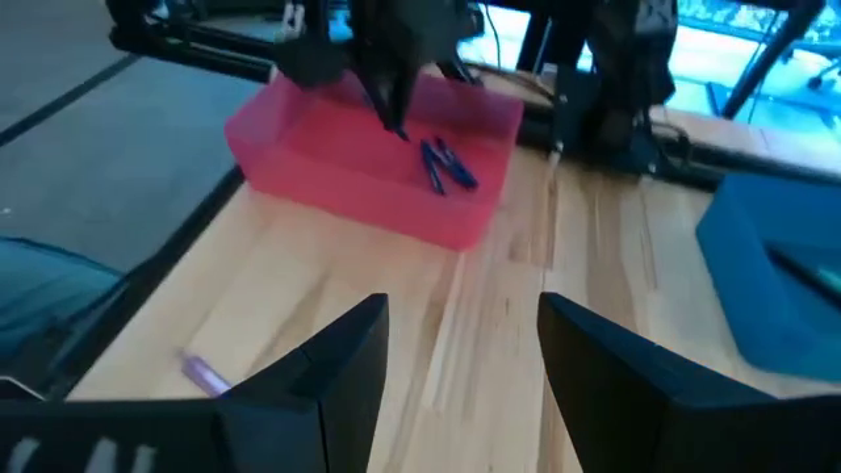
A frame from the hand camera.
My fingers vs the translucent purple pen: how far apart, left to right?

Left by 17 cm

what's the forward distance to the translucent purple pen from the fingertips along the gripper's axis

15 cm

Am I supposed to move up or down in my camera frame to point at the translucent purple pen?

Down

